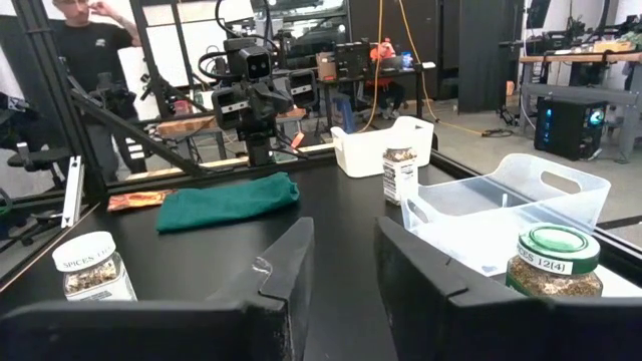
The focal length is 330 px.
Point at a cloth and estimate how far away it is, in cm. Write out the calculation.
Position in the image: (195, 209)
Edge pixels: (159, 214), (297, 189)
Span in the image = sqrt((297 - 159)^2 + (214 - 189)^2) = 140 px
Actual span ≈ 24.7 cm
Distance = focal length * actual span / span in the image = 330 * 24.7 / 140 = 58.2 cm
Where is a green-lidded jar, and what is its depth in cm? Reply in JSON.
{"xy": [554, 264], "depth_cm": 20.7}
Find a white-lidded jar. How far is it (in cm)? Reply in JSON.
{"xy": [87, 260], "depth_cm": 27.8}
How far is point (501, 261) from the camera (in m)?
0.341
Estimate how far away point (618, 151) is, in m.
2.704
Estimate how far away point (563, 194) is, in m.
0.395
